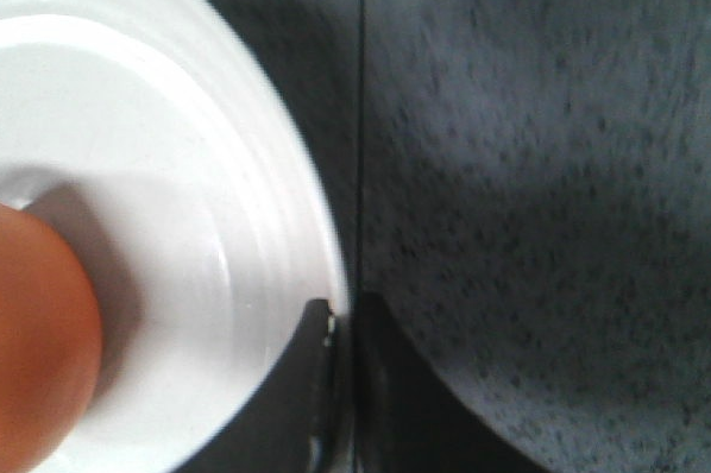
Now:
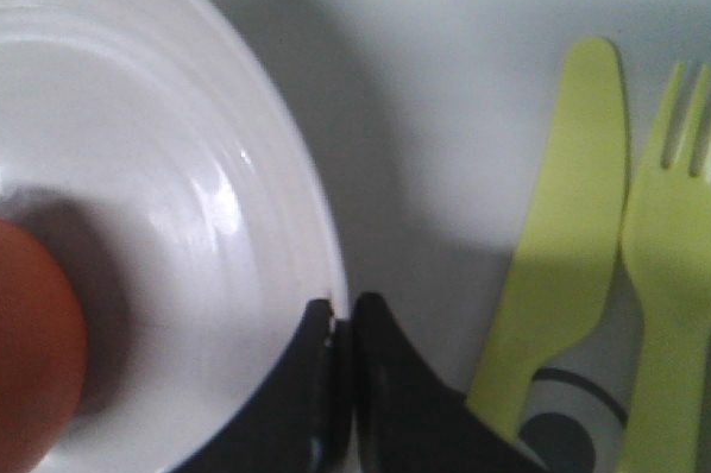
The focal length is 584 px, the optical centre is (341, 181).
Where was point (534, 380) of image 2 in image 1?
out of view
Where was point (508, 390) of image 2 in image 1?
out of view
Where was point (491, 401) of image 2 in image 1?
out of view
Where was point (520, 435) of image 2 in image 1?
out of view
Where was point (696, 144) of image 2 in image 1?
out of view
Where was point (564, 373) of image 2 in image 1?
out of view
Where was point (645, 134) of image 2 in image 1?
out of view
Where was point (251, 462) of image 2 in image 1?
on the gripper
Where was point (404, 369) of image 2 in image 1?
on the gripper
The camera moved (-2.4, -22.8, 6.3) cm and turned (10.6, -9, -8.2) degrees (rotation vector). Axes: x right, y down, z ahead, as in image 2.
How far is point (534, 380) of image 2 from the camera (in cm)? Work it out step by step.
In image 1: out of view, so can't triangulate
Depth ≈ 13.6 cm
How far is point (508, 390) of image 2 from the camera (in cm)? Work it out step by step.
In image 1: out of view, so can't triangulate
Depth ≈ 13.5 cm
